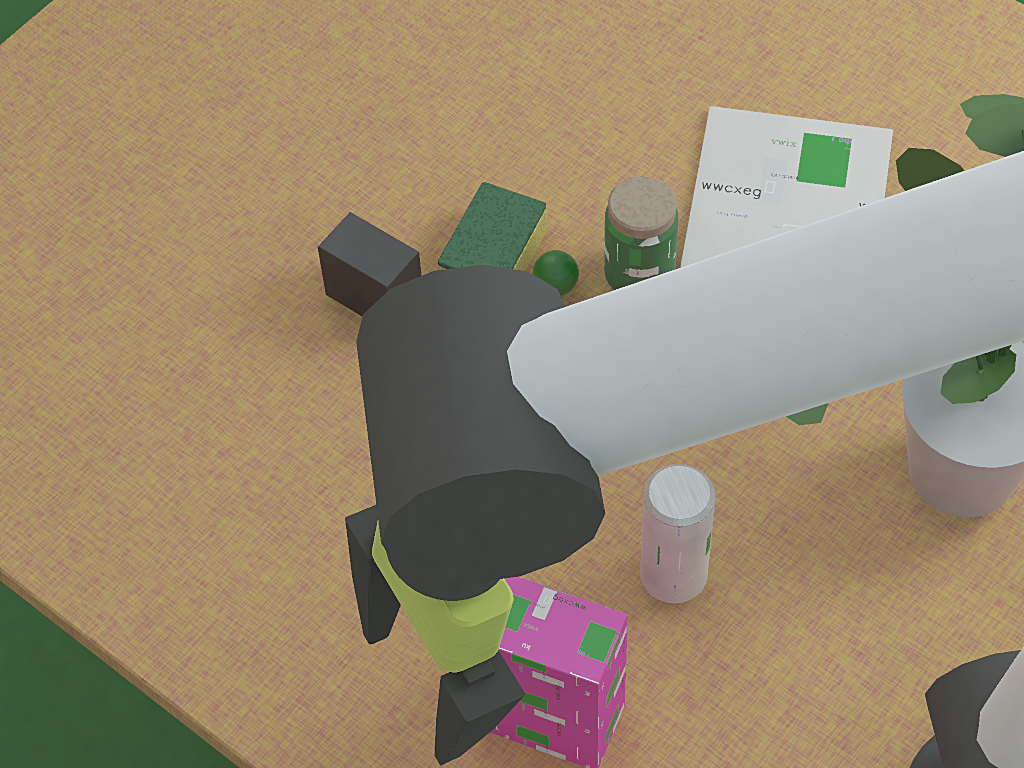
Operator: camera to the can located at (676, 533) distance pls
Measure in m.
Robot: 1.64 m
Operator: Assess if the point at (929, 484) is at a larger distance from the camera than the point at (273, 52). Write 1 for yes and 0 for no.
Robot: 0
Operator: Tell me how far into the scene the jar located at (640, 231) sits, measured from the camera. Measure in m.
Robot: 1.82 m
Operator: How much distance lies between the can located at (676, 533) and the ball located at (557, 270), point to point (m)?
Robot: 0.32 m
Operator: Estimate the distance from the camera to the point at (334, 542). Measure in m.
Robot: 1.78 m
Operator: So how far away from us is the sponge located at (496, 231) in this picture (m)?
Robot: 1.89 m
